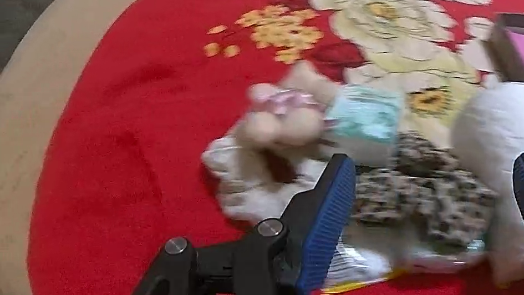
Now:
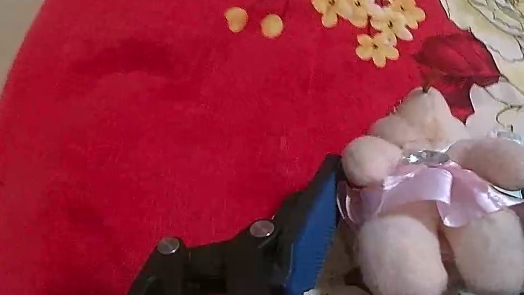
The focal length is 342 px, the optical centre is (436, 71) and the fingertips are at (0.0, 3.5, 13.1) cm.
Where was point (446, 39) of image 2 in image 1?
[333, 46]
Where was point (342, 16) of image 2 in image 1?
[270, 42]
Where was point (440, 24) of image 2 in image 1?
[331, 38]
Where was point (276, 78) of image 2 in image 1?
[232, 77]
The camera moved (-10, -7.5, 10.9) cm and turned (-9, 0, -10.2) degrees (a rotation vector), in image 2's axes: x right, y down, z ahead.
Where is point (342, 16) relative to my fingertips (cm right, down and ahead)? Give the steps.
Same point in image 1: (270, 42)
Lens distortion: too large to triangulate
Depth by eye ≈ 19.1 cm
Right of the camera ≈ -5.4 cm
Down from the camera ≈ -3.2 cm
From the fingertips = (right, down, depth) - fingertips = (-5.4, -3.2, 19.1) - (0.0, 3.5, 13.1) = (-5.4, -6.7, 6.0) cm
If I closed now, would that point be between the fingertips? no
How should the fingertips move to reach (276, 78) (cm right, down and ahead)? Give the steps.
Same point in image 1: (232, 77)
Lens distortion: too large to triangulate
Depth by eye ≈ 15.4 cm
Right of the camera ≈ -7.8 cm
Down from the camera ≈ 0.3 cm
From the fingertips = (right, down, depth) - fingertips = (-7.8, 0.3, 15.4) - (0.0, 3.5, 13.1) = (-7.8, -3.2, 2.3) cm
If I closed now, would that point be between the fingertips? no
